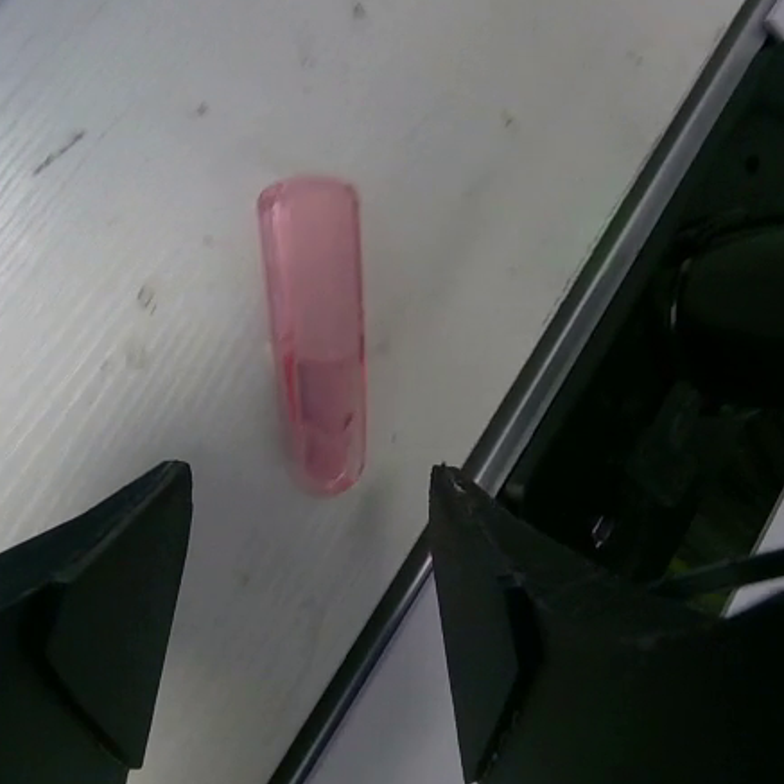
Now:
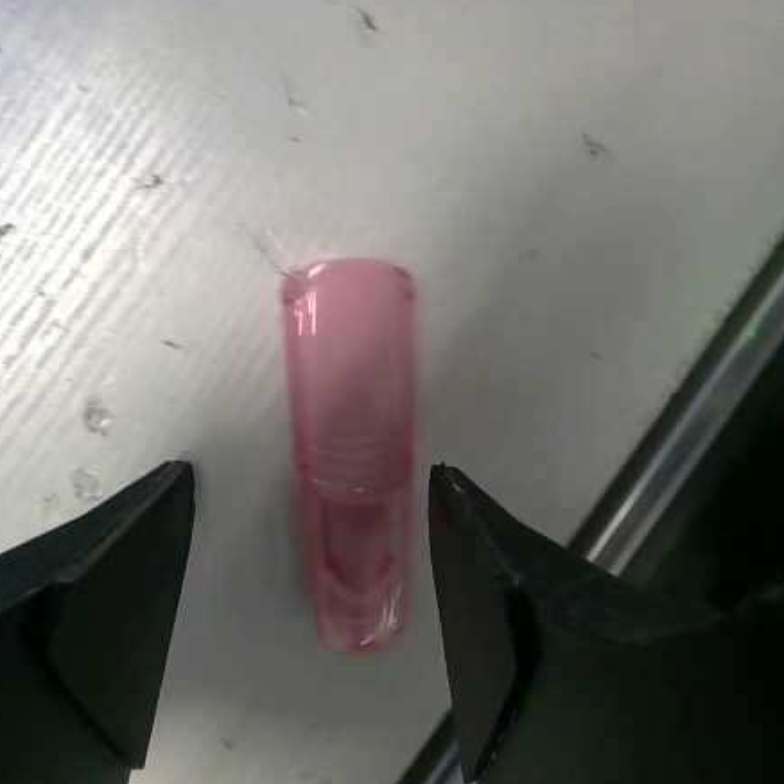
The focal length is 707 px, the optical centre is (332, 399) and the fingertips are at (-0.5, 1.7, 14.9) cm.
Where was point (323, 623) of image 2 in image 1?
[309, 465]
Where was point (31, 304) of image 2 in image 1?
[98, 197]
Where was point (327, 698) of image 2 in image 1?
[313, 533]
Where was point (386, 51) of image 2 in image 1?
[372, 32]
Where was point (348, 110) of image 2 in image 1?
[344, 72]
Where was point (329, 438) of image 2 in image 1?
[300, 316]
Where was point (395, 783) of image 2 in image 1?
[370, 613]
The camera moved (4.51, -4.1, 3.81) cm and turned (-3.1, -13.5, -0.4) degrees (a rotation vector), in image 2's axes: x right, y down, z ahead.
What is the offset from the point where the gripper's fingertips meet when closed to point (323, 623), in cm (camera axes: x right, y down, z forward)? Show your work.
In image 1: (309, 465)
Lens distortion: small
Without the rotation = (309, 465) rotated by (3.1, 13.5, 0.4) degrees = (477, 428)
Parallax in y = 428 − 623 = -195 px
Pixels from centre = 428 − 399 = 29 px
Depth = (focal length × move down − pixels from centre × move ahead) ÷ parallax = (707 × (-4.1) − 29 × 3.81) ÷ (-195) = (-2898.7 − 110.49) ÷ (-195) = -3009.19 ÷ (-195) = 15.4 cm
Right of the camera = (x − centre x) × depth ÷ focal length = (323 − 332) × 15.4 ÷ 707 = -0.2 cm
Down from the camera = (y − centre y) × depth ÷ focal length = (623 − 399) × 15.4 ÷ 707 = 4.9 cm
Offset = (right, down, depth) − fingertips = (-0.2, 4.9, 15.4) − (-0.5, 1.7, 14.9) = (0.3, 3.2, 0.5) cm
Between the fingers? no
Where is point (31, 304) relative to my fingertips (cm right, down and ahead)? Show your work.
In image 1: (98, 197)
Lens distortion: small
Without the rotation = (98, 197) rotated by (3.1, 13.5, 0.4) degrees = (272, 165)
Parallax in x = 272 − 31 = 241 px
Pixels from centre = 272 − 332 = -60 px
Depth = (focal length × move right − pixels from centre × move ahead) ÷ parallax = (707 × 4.51 − (-60) × 3.81) ÷ 241 = (3188.57 − (-228.6)) ÷ 241 = 3417.17 ÷ 241 = 14.2 cm
Right of the camera = (x − centre x) × depth ÷ focal length = (31 − 332) × 14.2 ÷ 707 = -6.0 cm
Down from the camera = (y − centre y) × depth ÷ focal length = (304 − 399) × 14.2 ÷ 707 = -1.9 cm
Offset = (right, down, depth) − fingertips = (-6.0, -1.9, 14.2) − (-0.5, 1.7, 14.9) = (-5.5, -3.6, -0.7) cm
Between the fingers? no
